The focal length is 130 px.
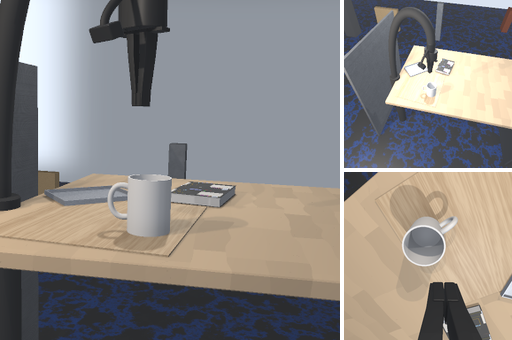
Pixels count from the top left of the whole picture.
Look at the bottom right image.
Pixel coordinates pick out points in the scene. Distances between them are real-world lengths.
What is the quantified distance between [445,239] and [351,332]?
18.65 inches

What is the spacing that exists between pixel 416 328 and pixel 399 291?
16.4 centimetres

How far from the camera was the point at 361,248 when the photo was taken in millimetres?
349

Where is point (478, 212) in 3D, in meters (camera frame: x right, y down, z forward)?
(0.111, -0.096, 0.298)

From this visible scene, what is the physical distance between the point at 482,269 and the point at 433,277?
5.15 inches

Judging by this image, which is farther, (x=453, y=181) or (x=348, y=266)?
(x=348, y=266)

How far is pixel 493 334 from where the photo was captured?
459 millimetres

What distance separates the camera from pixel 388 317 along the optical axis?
17.66 inches

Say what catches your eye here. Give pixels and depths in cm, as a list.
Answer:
- mug (426, 240): 32.5 cm

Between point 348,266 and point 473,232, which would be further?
point 348,266

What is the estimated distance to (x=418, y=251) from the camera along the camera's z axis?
0.982 ft

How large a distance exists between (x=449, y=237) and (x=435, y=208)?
0.075 metres

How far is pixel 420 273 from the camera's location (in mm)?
372

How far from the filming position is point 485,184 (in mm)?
275

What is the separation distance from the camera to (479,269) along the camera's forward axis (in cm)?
35.6

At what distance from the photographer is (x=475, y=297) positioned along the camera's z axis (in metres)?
0.394

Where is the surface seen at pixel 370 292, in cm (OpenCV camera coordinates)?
(-17.5, 11.0, 40.8)

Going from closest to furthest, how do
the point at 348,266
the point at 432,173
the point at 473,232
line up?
the point at 432,173 < the point at 473,232 < the point at 348,266
